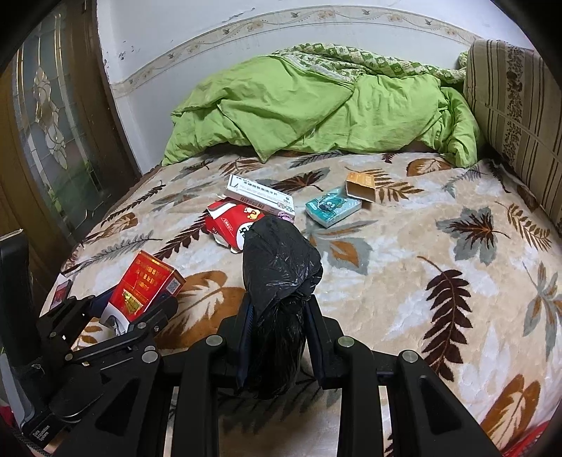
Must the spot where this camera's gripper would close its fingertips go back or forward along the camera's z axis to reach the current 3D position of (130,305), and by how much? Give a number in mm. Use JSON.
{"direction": "forward", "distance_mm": 21}

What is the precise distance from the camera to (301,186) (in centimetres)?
40.3

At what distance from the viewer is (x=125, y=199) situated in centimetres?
61.0

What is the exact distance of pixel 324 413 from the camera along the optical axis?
0.12 metres

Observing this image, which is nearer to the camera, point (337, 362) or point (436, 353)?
point (337, 362)

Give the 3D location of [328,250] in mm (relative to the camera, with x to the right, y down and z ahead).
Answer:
(65, 10, 269)

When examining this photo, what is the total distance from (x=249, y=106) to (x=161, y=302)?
540 mm

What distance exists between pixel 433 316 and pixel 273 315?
17.1 centimetres

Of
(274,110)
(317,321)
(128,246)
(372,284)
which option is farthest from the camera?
(274,110)

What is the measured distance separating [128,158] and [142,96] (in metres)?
0.35

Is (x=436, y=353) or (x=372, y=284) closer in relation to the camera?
(x=436, y=353)

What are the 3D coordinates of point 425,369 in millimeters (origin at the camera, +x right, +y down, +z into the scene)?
(54, 46, 55)

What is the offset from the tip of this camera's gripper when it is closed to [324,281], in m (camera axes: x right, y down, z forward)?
(0.051, 0.006, 0.102)

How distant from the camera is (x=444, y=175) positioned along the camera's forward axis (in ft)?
1.18

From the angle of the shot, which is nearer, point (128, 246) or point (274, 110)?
point (128, 246)

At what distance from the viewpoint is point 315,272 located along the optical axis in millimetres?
112

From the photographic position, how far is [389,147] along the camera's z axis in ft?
1.59

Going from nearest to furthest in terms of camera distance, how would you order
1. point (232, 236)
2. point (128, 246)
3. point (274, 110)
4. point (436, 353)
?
point (436, 353), point (232, 236), point (128, 246), point (274, 110)

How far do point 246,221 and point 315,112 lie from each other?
395 mm

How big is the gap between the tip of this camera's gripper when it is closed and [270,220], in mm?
52

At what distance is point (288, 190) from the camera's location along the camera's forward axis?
0.40 m

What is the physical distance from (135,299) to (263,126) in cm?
51.4

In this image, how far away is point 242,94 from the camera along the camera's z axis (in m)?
0.50

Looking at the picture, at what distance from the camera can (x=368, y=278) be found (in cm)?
22.1

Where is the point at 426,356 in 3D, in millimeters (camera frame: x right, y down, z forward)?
(130, 98, 134)

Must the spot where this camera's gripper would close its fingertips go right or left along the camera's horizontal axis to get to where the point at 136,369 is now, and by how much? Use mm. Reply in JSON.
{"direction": "left", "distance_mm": 51}

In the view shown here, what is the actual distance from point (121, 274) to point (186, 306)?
0.559ft
